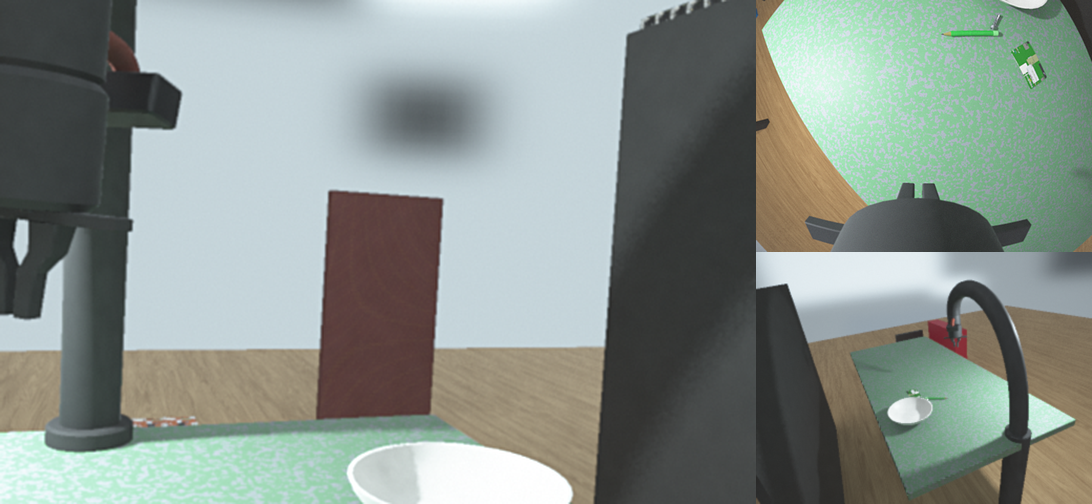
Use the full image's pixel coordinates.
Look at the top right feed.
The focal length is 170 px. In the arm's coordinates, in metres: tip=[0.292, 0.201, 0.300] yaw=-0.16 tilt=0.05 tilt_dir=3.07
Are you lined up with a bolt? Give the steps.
Bolt: at (995, 22)
Where the gripper would land: (924, 126)
Offset right in the image ≈ 0.127 m
Offset up in the image ≈ 0.205 m
Image right, in the arm's axes = (cos(yaw), sin(yaw)) = (cos(-0.16), sin(-0.16)) = (0.987, -0.159)
Image up, in the arm's axes = (-sin(yaw), cos(yaw)) = (0.159, 0.987)
Move = offset right × image right + offset up × image up = 0.127 × (0.987, -0.159) + 0.205 × (0.159, 0.987) = (0.158, 0.182) m
New position = tip + move = (0.292, 0.201) + (0.158, 0.182) = (0.450, 0.383) m
Length of the move = √(0.158² + 0.182²) = 0.241 m
Lined up (within 0.02 m)? 0.241 ≥ 0.02, so no
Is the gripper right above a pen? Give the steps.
Pen: at (971, 33)
Where the gripper would land: (924, 126)
Offset right in the image ≈ 0.078 m
Offset up in the image ≈ 0.174 m
Image right, in the arm's axes = (cos(yaw), sin(yaw)) = (cos(-0.16), sin(-0.16)) = (0.987, -0.159)
Image up, in the arm's axes = (-sin(yaw), cos(yaw)) = (0.159, 0.987)
Move = offset right × image right + offset up × image up = 0.078 × (0.987, -0.159) + 0.174 × (0.159, 0.987) = (0.105, 0.159) m
New position = tip + move = (0.292, 0.201) + (0.105, 0.159) = (0.397, 0.360) m
Length of the move = √(0.105² + 0.159²) = 0.191 m
Lined up (within 0.02 m)? 0.191 ≥ 0.02, so no
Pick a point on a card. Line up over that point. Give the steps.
Card: at (1029, 64)
Where the gripper would land: (924, 126)
Offset right in the image ≈ 0.204 m
Offset up in the image ≈ 0.133 m
Image right, in the arm's axes = (cos(yaw), sin(yaw)) = (cos(-0.16), sin(-0.16)) = (0.987, -0.159)
Image up, in the arm's axes = (-sin(yaw), cos(yaw)) = (0.159, 0.987)
Move = offset right × image right + offset up × image up = 0.204 × (0.987, -0.159) + 0.133 × (0.159, 0.987) = (0.222, 0.099) m
New position = tip + move = (0.292, 0.201) + (0.222, 0.099) = (0.514, 0.300) m
Length of the move = √(0.222² + 0.099²) = 0.243 m
Already lined up (within 0.02 m)? 0.243 ≥ 0.02, so no
